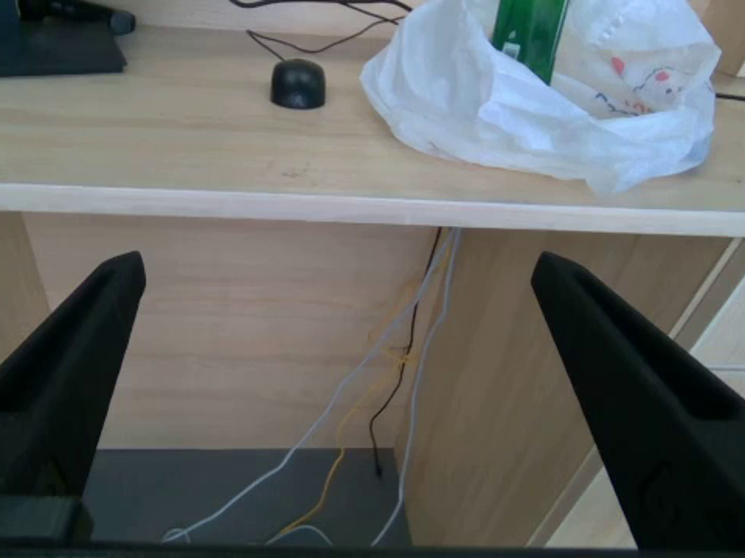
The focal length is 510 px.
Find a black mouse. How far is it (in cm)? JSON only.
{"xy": [297, 76], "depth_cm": 45.0}
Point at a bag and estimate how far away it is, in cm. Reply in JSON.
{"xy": [624, 87], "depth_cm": 49.9}
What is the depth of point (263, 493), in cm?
116.2
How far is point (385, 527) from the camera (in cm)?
112.7
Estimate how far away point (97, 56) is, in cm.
50.1
